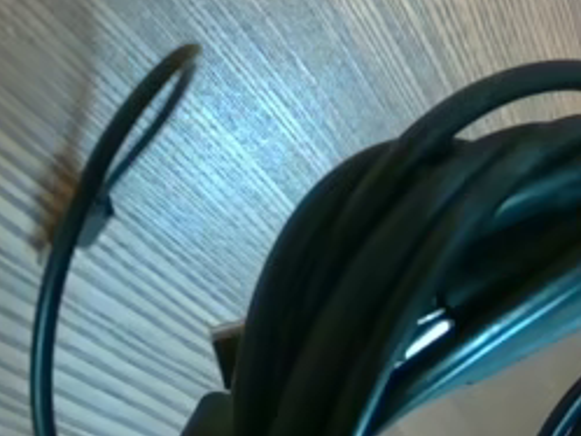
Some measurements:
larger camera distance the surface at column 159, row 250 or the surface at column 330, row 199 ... surface at column 159, row 250
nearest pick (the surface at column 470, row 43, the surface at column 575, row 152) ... surface at column 575, row 152
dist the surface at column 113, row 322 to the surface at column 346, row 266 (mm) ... 207
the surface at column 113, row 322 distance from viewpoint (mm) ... 276
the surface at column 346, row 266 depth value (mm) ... 84
